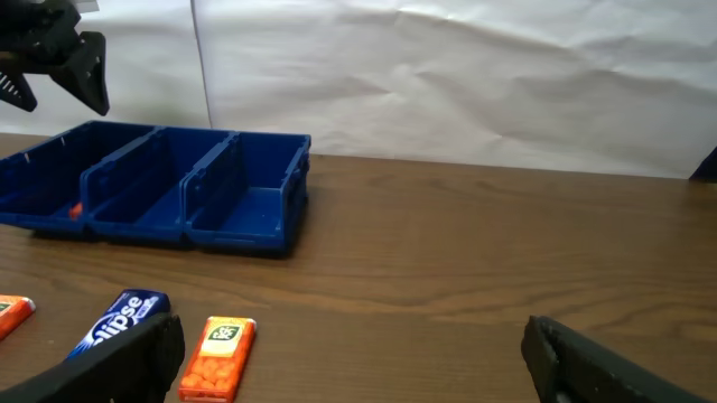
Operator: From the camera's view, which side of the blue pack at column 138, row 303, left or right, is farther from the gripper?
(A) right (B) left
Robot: B
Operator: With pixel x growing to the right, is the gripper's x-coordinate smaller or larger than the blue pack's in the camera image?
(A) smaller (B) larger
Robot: B
